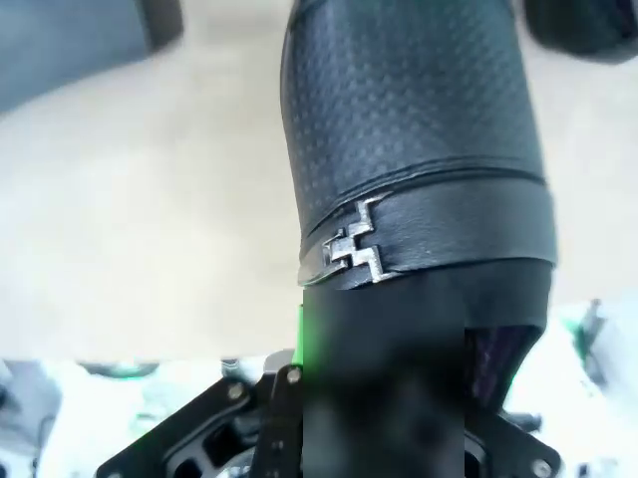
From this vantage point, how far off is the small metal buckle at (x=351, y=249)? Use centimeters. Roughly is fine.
10 cm
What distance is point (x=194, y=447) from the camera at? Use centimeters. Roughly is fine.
8 cm
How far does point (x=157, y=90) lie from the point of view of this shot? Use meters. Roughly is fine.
0.22 m
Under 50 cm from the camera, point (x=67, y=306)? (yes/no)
yes
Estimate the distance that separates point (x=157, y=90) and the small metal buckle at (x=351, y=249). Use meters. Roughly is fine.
0.21 m
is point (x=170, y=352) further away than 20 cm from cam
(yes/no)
yes
